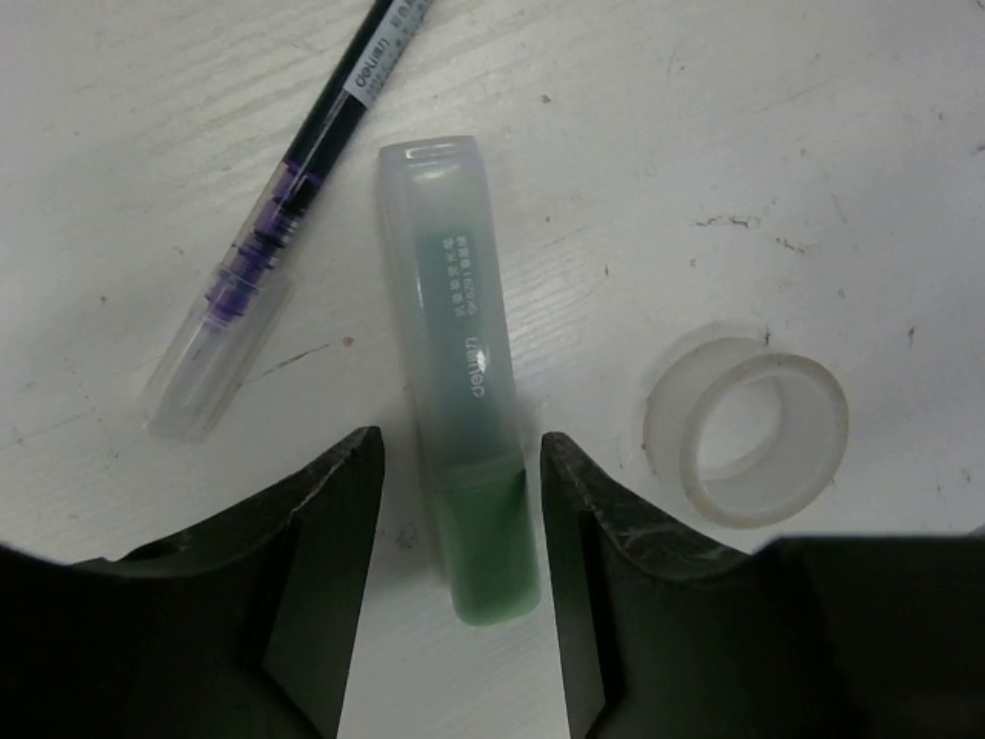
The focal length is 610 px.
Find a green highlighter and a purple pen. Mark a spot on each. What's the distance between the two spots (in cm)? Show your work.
Green highlighter: at (433, 180), depth ≈ 13.0 cm
Purple pen: at (220, 337), depth ≈ 13.6 cm
Offset in the image plane ≈ 5.9 cm
Depth offset = 13.6 - 13.0 = 0.6 cm
Distance = sqrt(offset in the image plane^2 + depth offset^2) = sqrt(5.9^2 + 0.6^2) = 5.9 cm
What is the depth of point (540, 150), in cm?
14.2
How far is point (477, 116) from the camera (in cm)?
13.7
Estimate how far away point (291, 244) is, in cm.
13.4
